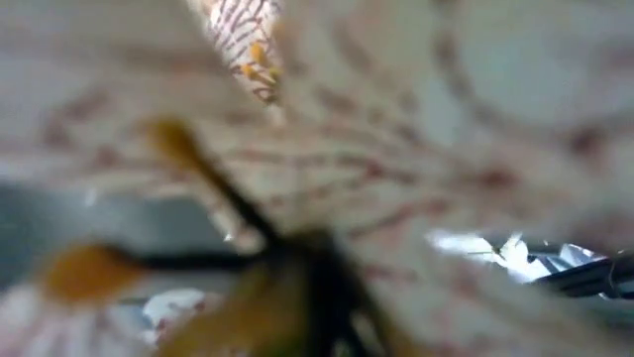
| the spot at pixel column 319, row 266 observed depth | 7.2 centimetres. |
